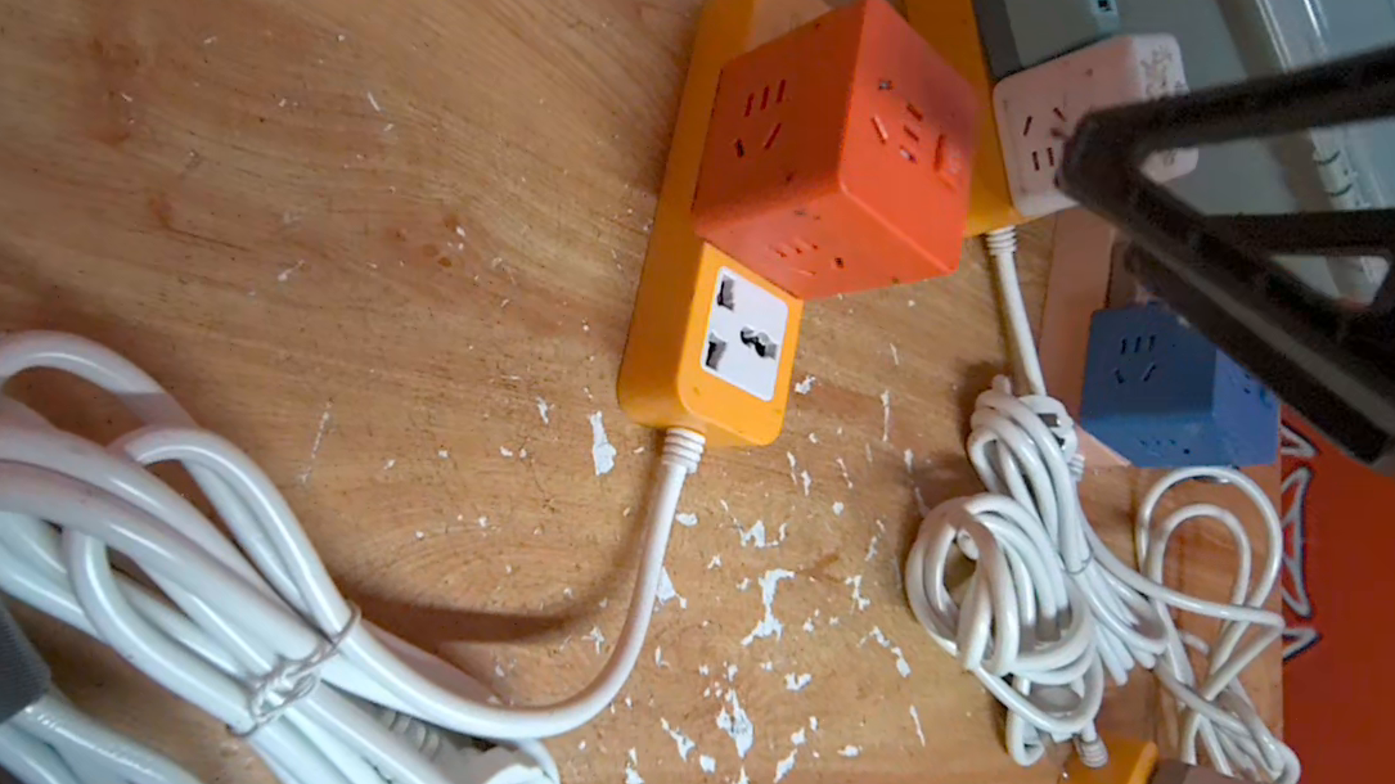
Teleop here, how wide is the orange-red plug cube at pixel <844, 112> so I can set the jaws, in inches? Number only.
3.0
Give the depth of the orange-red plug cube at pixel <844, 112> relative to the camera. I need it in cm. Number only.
23.3
